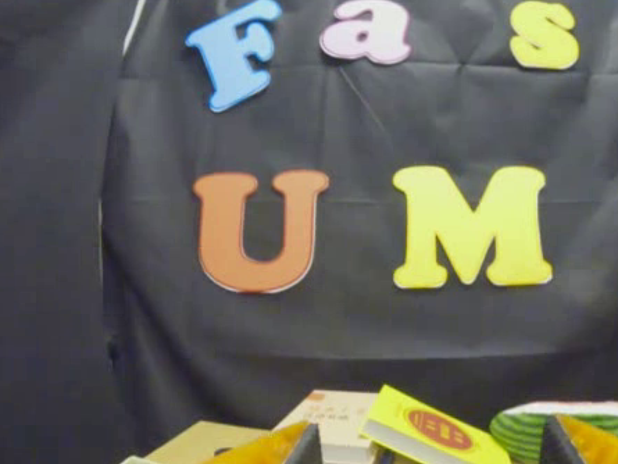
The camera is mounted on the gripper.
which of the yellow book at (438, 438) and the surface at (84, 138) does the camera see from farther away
the surface at (84, 138)
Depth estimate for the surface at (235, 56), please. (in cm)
117.2 cm
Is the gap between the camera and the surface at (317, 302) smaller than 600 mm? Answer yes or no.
no
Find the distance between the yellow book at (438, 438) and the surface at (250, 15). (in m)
1.278 m
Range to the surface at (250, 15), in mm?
1182 mm
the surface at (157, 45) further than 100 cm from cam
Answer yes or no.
yes
